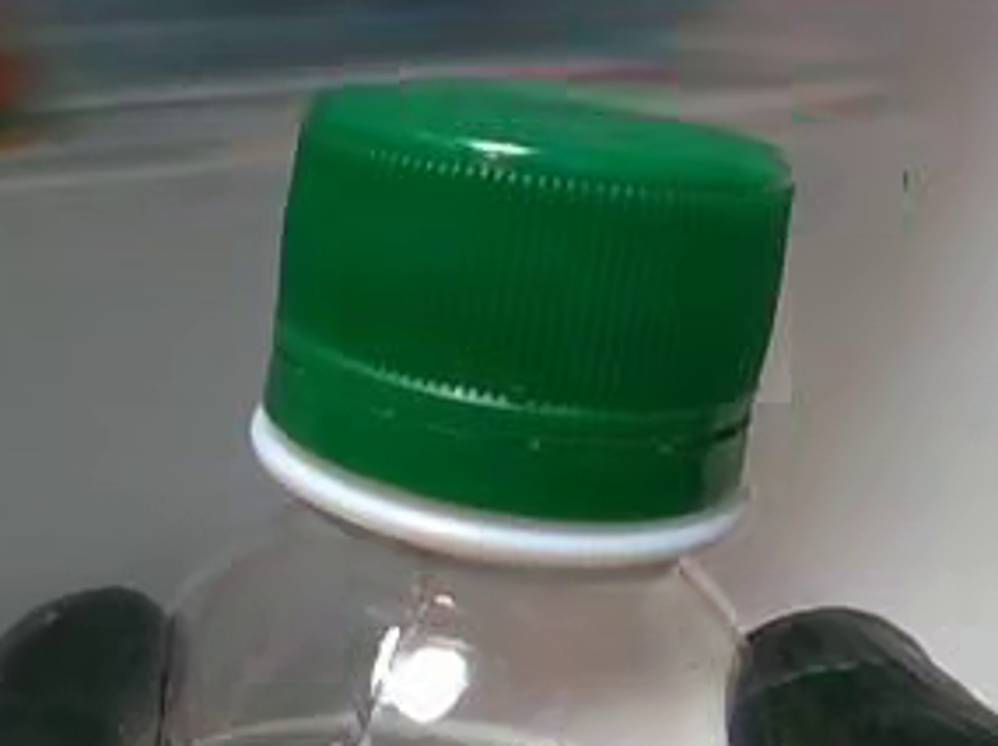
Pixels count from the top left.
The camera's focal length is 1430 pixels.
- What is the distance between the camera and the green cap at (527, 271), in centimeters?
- Looks like 7.2 cm.
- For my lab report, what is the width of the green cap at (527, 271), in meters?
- 0.027 m wide.
